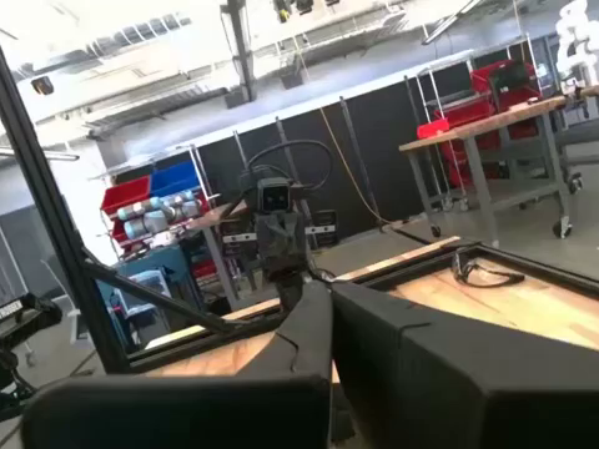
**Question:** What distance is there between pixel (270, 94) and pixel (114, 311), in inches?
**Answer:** 132.1 in

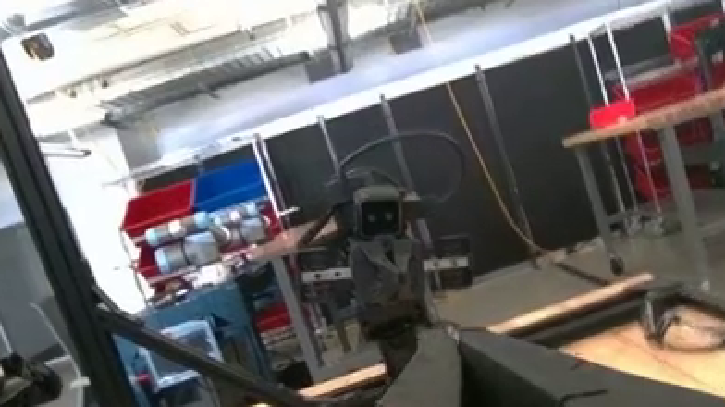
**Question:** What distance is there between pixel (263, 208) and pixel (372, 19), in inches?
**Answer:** 90.0 in

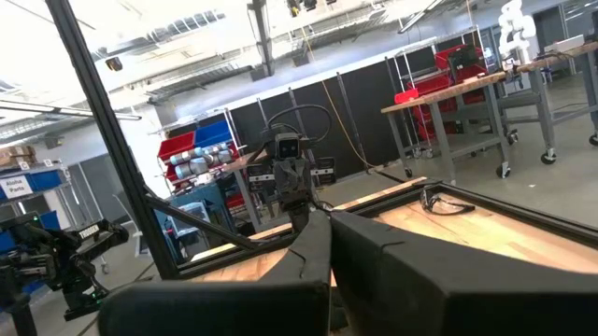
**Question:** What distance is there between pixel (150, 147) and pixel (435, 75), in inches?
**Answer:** 179.6 in

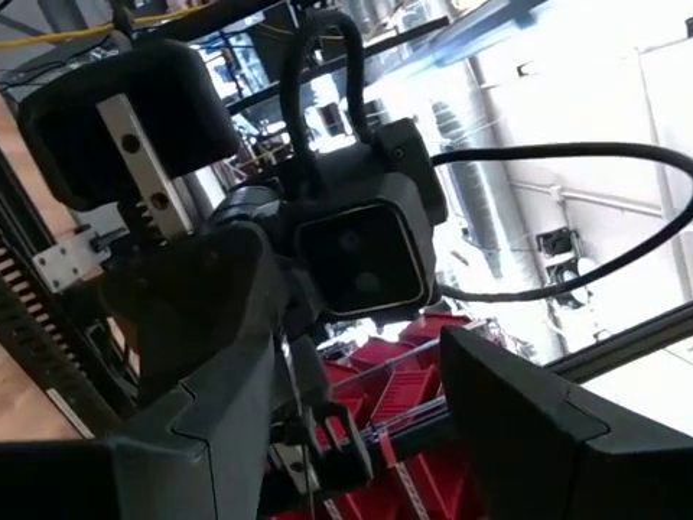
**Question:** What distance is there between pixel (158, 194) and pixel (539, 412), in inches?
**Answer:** 5.3 in

